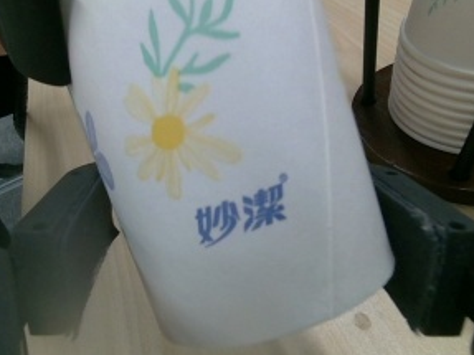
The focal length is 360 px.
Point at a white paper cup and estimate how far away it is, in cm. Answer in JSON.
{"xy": [212, 103], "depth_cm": 6.1}
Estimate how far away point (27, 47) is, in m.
0.07
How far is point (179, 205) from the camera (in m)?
0.07
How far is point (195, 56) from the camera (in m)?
0.06
